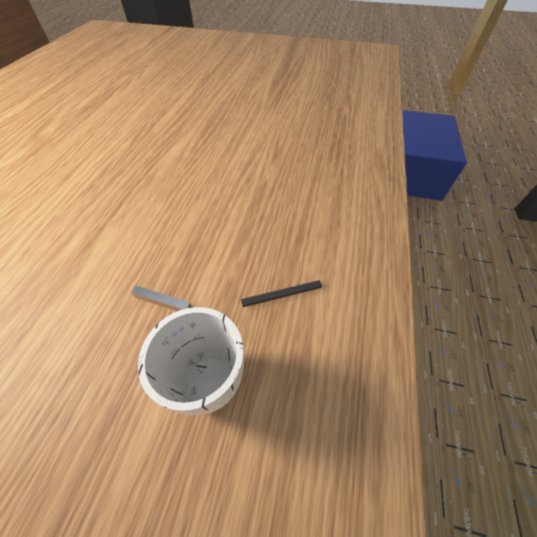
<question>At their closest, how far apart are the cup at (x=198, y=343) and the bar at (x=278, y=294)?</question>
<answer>5.9cm.</answer>
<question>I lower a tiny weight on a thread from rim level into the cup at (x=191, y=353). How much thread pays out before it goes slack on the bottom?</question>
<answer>8.3cm.</answer>
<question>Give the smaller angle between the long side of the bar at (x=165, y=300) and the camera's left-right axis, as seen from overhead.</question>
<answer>19°.</answer>
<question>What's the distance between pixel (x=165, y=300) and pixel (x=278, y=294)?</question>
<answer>13.2cm.</answer>
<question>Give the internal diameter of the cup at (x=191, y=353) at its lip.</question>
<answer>7.0cm.</answer>
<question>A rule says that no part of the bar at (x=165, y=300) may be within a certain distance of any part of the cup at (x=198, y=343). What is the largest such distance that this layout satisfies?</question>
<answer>5.0cm.</answer>
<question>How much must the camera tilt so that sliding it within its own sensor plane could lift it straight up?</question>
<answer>55°.</answer>
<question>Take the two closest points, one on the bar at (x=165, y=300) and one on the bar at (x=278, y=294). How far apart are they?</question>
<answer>5.8cm.</answer>
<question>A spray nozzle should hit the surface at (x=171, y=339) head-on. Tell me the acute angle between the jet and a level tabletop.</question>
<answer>5°.</answer>
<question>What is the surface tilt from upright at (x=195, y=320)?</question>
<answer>3°.</answer>
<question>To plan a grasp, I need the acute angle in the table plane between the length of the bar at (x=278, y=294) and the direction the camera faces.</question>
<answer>74°.</answer>
